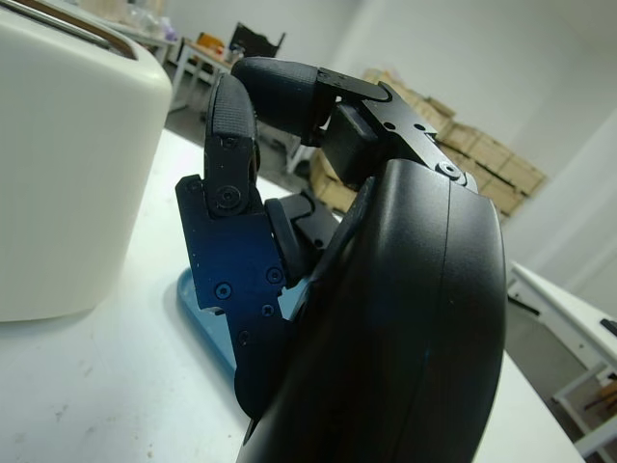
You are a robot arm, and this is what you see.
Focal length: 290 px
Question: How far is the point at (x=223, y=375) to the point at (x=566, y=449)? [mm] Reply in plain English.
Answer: They're about 436 millimetres apart.

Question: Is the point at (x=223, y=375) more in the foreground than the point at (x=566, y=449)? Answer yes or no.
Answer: yes

